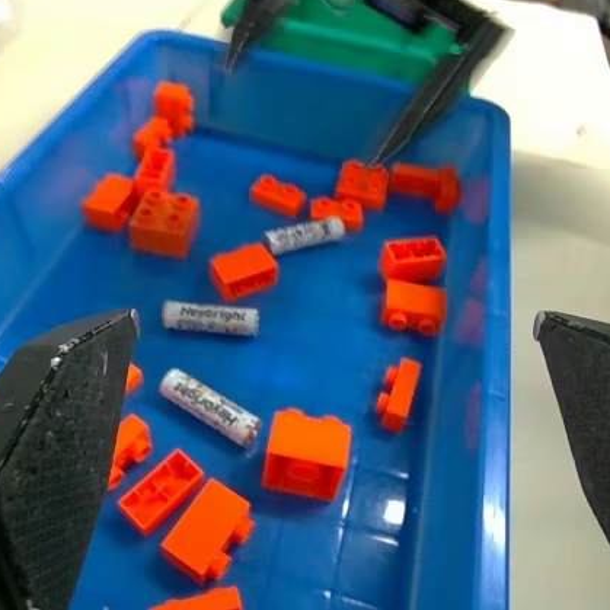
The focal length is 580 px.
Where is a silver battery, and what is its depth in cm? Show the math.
Pixel: (178, 315)
Edge pixels: (161, 314), (259, 323)
Size in pixels = sqrt((259 - 161)^2 + (323 - 314)^2) = 98 px
Physical size: about 4.6 cm
Depth = focal length * physical size / size in pixels = 580 * 4.6 / 98 = 27.2 cm
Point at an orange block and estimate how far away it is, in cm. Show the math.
Pixel: (217, 521)
Edge pixels: (184, 570), (238, 495)
Size in pixels = sqrt((238 - 184)^2 + (570 - 495)^2) = 92 px
Physical size: about 3.1 cm
Depth = focal length * physical size / size in pixels = 580 * 3.1 / 92 = 19.5 cm
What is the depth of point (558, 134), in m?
0.47
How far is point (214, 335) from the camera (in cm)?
28.3
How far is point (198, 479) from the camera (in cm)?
22.3
